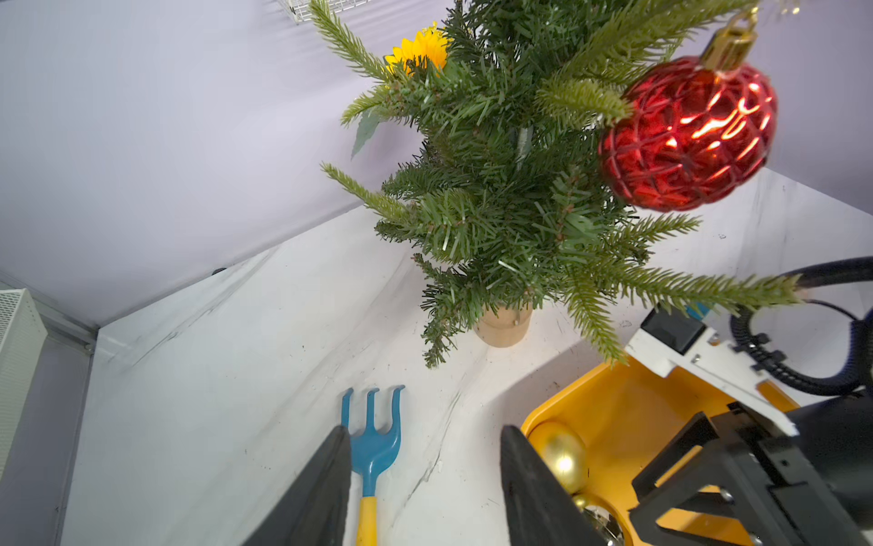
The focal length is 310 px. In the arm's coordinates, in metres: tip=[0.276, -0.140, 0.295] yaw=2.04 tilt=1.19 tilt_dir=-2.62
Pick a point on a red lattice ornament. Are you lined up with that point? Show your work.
Red lattice ornament: pixel (692, 143)
Where the gripper would land if lowered straight down: (467, 518)
Gap right in the picture ≈ 0.101 m
Gap up in the picture ≈ 0.079 m
Picture right, in the arm's axes = (cos(yaw), sin(yaw)) = (cos(2.04), sin(2.04)) = (-0.452, 0.892)
Picture up, in the arm's axes = (-sin(yaw), cos(yaw)) = (-0.892, -0.452)
Move = gap right × picture right + gap up × picture up = 0.101 × (-0.452, 0.892) + 0.079 × (-0.892, -0.452) = (-0.116, 0.054) m
New position = tip + move = (0.276, -0.140) + (-0.116, 0.054) = (0.160, -0.086) m
Distance to move = √((-0.116)² + 0.054²) = 0.128 m
Lined up (within 0.02 m)? 0.128 ≥ 0.02, so no
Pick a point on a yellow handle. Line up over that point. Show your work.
Yellow handle: pixel (368, 503)
Where the gripper would land if lowered straight down: (467, 518)
Gap right in the picture ≈ -0.096 m
Gap up in the picture ≈ 0.010 m
Picture right, in the arm's axes = (cos(yaw), sin(yaw)) = (cos(2.04), sin(2.04)) = (-0.452, 0.892)
Picture up, in the arm's axes = (-sin(yaw), cos(yaw)) = (-0.892, -0.452)
Move = gap right × picture right + gap up × picture up = -0.096 × (-0.452, 0.892) + 0.010 × (-0.892, -0.452) = (0.034, -0.090) m
New position = tip + move = (0.276, -0.140) + (0.034, -0.090) = (0.310, -0.230) m
Distance to move = √(0.034² + (-0.090)²) = 0.096 m
Already lined up (within 0.02 m)? 0.096 ≥ 0.02, so no
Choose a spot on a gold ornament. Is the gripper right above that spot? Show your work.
Gold ornament: pixel (559, 446)
Where the gripper would land if lowered straight down: (467, 518)
Gap right in the picture ≈ 0.092 m
Gap up in the picture ≈ 0.046 m
Picture right, in the arm's axes = (cos(yaw), sin(yaw)) = (cos(2.04), sin(2.04)) = (-0.452, 0.892)
Picture up, in the arm's axes = (-sin(yaw), cos(yaw)) = (-0.892, -0.452)
Move = gap right × picture right + gap up × picture up = 0.092 × (-0.452, 0.892) + 0.046 × (-0.892, -0.452) = (-0.083, 0.061) m
New position = tip + move = (0.276, -0.140) + (-0.083, 0.061) = (0.193, -0.079) m
Distance to move = √((-0.083)² + 0.061²) = 0.103 m
Lined up (within 0.02 m)? 0.103 ≥ 0.02, so no
